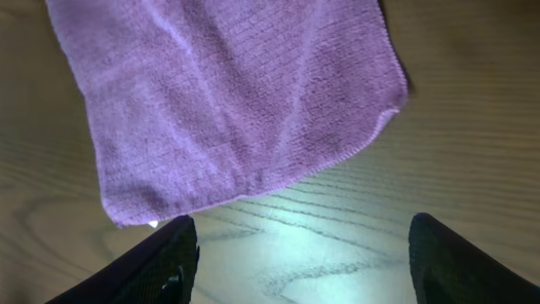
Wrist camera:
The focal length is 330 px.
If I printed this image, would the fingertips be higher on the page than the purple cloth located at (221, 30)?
no
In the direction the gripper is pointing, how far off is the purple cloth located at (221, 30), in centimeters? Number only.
19.6
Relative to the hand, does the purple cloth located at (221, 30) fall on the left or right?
left
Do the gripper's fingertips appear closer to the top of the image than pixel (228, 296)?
yes
